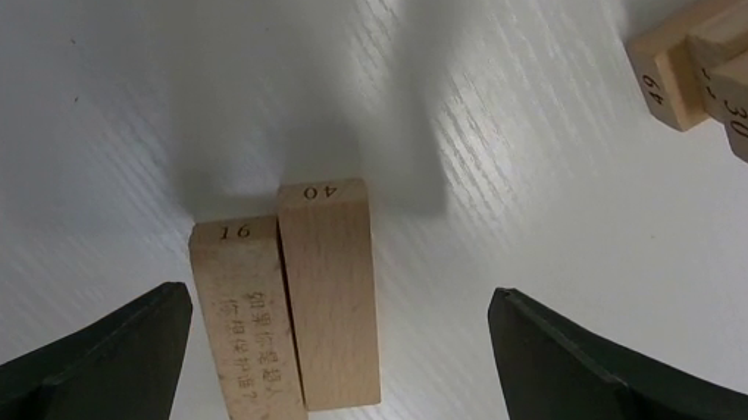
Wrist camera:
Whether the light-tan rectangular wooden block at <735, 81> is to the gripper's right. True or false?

true

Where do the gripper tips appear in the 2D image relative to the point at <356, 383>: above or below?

above

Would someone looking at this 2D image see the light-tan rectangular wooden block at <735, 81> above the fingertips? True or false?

true

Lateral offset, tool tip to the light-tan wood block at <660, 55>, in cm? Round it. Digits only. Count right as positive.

8

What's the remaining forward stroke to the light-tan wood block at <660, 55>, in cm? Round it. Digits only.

4

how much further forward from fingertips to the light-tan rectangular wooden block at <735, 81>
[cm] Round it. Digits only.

2

